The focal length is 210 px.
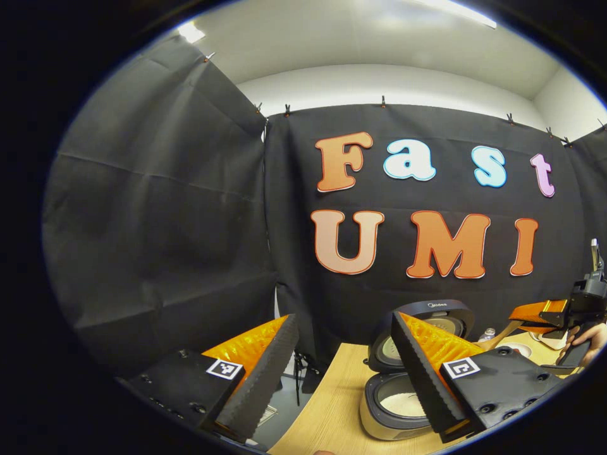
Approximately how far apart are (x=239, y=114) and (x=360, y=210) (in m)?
0.782

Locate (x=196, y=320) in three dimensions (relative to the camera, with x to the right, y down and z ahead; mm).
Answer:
(-350, 318, 505)

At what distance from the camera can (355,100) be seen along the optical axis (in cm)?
89.5

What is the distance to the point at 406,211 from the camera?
74.0 cm

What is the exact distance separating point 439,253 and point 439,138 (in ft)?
1.980

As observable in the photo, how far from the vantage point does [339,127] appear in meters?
0.904

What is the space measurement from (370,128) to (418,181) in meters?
0.385

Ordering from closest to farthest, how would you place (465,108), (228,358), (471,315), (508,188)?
(228,358) < (471,315) < (508,188) < (465,108)

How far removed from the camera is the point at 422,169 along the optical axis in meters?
0.729

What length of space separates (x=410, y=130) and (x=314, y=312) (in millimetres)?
1141

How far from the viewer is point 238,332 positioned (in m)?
0.667

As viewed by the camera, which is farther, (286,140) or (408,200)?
(286,140)

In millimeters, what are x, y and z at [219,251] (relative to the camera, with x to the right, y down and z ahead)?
(-312, 97, 690)

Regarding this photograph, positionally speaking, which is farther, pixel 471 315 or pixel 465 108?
pixel 465 108

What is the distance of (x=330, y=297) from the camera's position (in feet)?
2.906

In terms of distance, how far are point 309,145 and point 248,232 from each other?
0.571 m

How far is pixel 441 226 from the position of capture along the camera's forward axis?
2.191 ft

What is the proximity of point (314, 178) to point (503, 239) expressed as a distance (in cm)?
93.9

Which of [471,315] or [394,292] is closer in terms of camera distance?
[471,315]

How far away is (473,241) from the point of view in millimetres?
606

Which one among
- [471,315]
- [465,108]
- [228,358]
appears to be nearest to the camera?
[228,358]

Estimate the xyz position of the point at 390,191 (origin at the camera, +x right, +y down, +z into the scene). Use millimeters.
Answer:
(360, -174, 779)

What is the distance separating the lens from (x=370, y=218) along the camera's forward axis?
2.636ft
